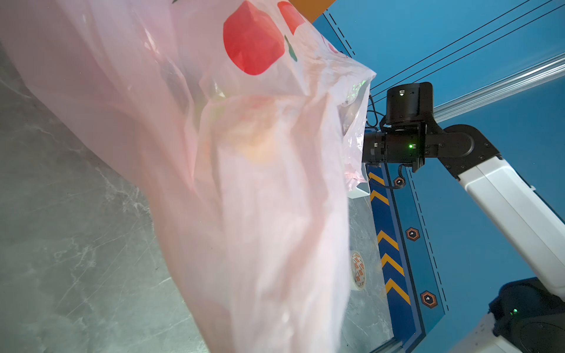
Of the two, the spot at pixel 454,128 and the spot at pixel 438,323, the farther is the spot at pixel 438,323.
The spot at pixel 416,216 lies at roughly 75.2 centimetres from the camera.
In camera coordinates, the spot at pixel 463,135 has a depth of 28.2 centimetres.
